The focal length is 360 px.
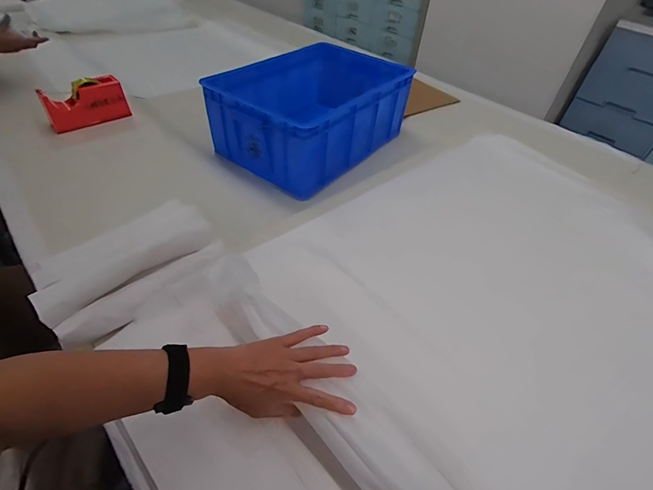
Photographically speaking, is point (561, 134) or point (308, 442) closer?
point (308, 442)

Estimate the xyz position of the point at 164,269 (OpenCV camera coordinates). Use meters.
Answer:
(-0.273, 0.041, 0.602)

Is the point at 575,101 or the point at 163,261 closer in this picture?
the point at 163,261

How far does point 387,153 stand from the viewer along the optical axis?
4.716 ft

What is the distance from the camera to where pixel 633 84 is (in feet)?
5.708

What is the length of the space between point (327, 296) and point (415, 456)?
42.4 centimetres

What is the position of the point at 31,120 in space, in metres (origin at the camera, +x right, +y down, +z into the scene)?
(-0.778, -0.328, 0.944)

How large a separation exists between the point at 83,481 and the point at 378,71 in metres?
1.266

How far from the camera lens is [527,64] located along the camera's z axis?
188.9 centimetres

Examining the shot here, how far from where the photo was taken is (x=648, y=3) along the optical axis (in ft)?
5.821

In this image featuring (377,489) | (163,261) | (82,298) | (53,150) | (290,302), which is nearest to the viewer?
(377,489)

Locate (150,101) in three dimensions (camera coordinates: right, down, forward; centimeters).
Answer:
(-55.3, -44.9, 112.4)

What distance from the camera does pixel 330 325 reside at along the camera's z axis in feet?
2.733

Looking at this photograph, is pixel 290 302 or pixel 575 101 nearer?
pixel 290 302

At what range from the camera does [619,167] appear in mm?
1193

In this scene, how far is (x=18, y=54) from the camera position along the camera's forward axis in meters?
1.087

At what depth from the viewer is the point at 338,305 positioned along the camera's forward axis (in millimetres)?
837

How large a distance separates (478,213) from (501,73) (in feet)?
5.184

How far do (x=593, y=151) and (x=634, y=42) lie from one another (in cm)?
86.4

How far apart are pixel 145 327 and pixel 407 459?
0.427m

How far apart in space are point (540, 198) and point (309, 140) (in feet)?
1.835

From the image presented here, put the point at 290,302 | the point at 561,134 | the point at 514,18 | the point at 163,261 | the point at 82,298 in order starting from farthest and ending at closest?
the point at 514,18
the point at 561,134
the point at 290,302
the point at 163,261
the point at 82,298

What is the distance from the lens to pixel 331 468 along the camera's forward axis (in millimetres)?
457
